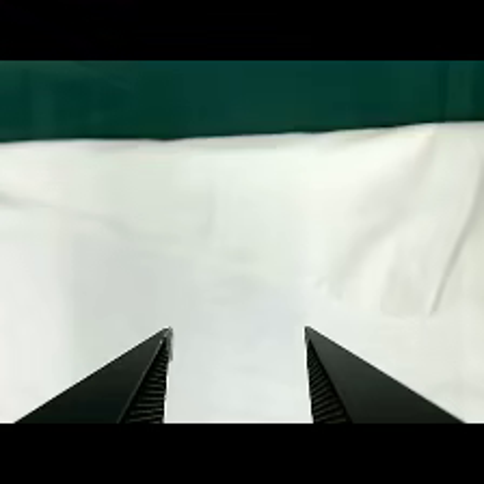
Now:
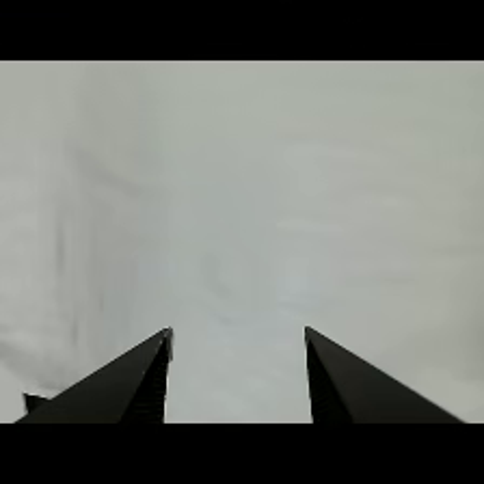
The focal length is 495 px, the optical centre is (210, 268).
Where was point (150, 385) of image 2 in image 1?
on the gripper
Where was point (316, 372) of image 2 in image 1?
on the gripper
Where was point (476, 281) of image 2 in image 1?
out of view
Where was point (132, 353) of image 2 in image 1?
on the gripper
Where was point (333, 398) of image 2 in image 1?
on the gripper
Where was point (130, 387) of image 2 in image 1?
on the gripper
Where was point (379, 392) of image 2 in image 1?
on the gripper
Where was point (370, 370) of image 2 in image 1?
on the gripper
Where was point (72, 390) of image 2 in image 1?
on the gripper
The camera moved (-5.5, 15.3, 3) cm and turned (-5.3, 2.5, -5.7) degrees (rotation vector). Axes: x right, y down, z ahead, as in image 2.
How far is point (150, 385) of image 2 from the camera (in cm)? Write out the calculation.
Match in image 1: it moves with the camera, so can't triangulate
Depth by eye ≈ 14.1 cm
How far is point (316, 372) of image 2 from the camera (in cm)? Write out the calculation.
Match in image 1: it moves with the camera, so can't triangulate
Depth by eye ≈ 14.7 cm
